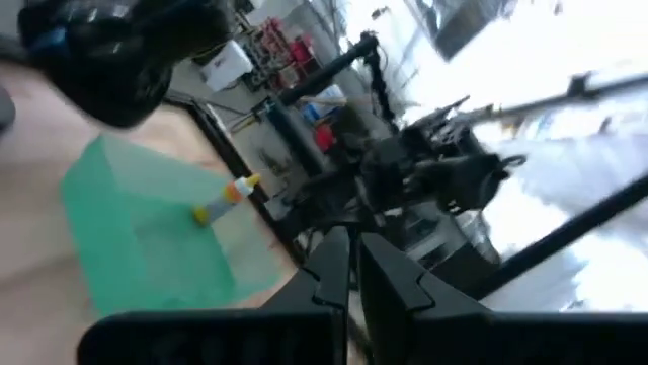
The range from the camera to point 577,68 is 3.18 metres.
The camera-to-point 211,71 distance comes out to 4.14 metres.
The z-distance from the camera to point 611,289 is 2.51 metres.
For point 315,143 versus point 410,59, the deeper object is point 410,59.
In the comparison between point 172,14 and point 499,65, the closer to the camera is point 172,14.
